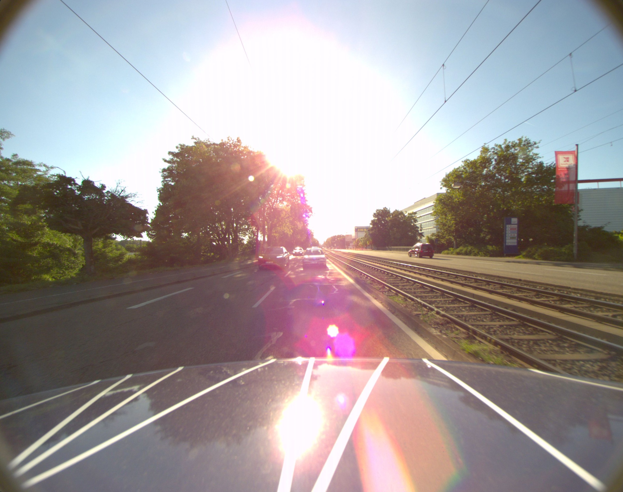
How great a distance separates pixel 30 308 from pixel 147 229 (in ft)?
25.0

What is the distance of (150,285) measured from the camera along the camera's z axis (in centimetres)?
965

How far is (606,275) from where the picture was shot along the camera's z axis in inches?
491

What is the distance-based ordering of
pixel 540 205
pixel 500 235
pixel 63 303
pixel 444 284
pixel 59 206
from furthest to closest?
pixel 500 235 > pixel 540 205 > pixel 59 206 > pixel 444 284 > pixel 63 303

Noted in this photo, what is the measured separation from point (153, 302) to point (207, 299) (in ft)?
5.35

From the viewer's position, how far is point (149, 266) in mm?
22529

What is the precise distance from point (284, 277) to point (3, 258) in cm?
2087

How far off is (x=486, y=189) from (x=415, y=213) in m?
45.0

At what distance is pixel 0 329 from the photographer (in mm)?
4863

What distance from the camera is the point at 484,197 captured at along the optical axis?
25607 millimetres

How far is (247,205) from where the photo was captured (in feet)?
67.8

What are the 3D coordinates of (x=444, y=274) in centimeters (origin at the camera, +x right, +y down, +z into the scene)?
(784, 155, 1304)

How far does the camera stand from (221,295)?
7833mm

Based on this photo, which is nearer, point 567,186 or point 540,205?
point 567,186

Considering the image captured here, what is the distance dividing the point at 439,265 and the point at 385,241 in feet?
189

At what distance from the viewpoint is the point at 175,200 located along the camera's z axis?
83.6 feet

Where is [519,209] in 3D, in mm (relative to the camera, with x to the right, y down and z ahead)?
(24177, -4537, 25561)

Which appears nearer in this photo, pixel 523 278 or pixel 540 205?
pixel 523 278

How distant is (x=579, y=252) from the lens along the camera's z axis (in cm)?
1863

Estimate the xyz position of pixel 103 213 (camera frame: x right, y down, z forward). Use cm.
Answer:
(-912, -151, 952)

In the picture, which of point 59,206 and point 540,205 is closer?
point 59,206

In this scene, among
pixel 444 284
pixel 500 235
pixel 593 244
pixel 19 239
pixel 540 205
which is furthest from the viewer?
pixel 500 235

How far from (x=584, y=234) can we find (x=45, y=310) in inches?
1628
